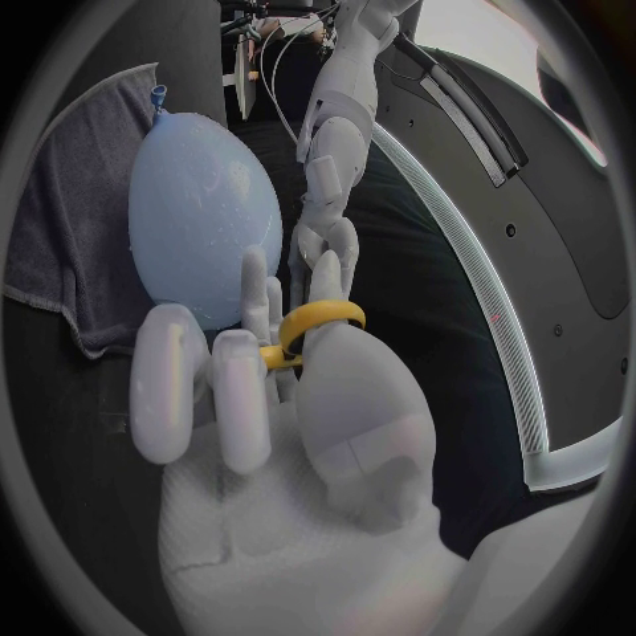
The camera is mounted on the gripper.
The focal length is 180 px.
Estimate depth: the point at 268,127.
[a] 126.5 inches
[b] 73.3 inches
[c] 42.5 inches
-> b
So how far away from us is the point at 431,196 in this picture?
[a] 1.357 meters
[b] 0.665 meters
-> a
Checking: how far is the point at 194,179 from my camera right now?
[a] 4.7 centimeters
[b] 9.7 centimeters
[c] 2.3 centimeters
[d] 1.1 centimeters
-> b
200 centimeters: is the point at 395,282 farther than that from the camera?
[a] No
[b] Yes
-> a
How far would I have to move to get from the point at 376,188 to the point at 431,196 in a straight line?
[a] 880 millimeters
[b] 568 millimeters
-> b
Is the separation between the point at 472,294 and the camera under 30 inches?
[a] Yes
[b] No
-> b
